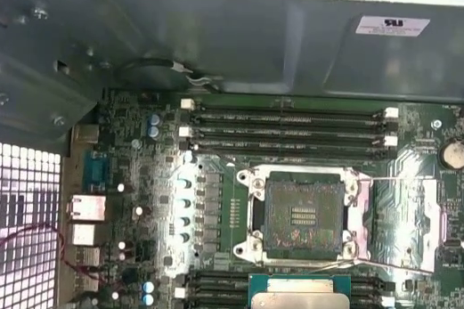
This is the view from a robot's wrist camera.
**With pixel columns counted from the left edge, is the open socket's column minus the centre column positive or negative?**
Positive.

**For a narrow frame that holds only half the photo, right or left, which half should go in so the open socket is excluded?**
Left.

